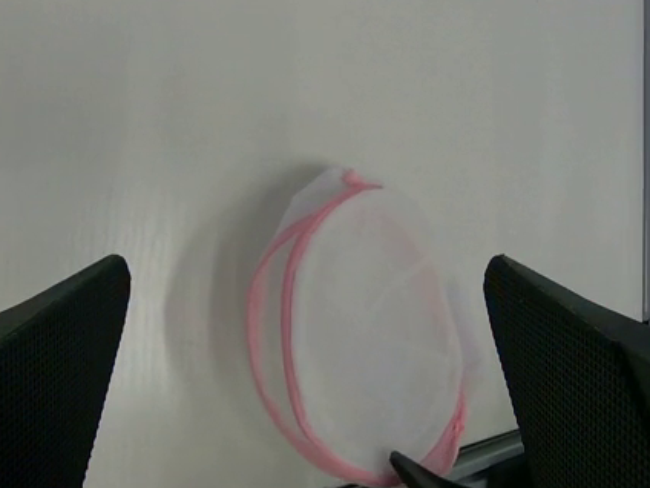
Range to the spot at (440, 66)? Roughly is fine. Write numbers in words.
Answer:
eighteen inches
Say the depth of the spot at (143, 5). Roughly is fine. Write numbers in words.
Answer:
twelve inches
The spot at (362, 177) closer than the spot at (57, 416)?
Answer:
no
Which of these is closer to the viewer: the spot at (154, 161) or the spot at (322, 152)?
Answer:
the spot at (154, 161)
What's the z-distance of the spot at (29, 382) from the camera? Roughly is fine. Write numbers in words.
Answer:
four inches
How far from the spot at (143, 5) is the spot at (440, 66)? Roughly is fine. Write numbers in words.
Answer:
ten inches
